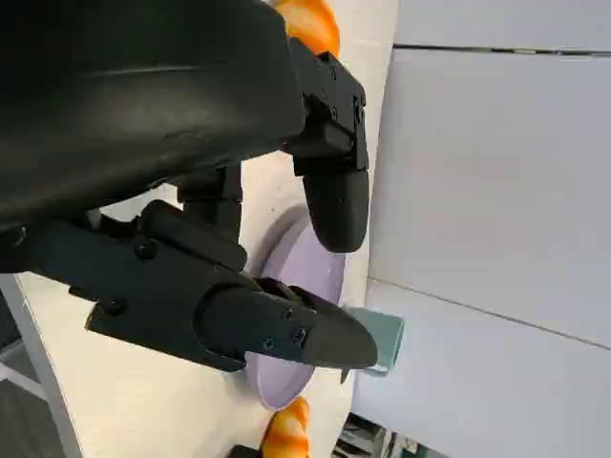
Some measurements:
Q: How far is pixel (489, 363) from me, looking through this camera?
A: ~26.0 inches.
Q: Pixel (487, 155): more than 10 inches from the lens or not?
A: Yes.
Q: Can you estimate how far pixel (542, 174) is from pixel (85, 352)?
A: ~21.9 inches.
Q: Depth estimate for pixel (541, 440), please.
A: ~26.2 inches.
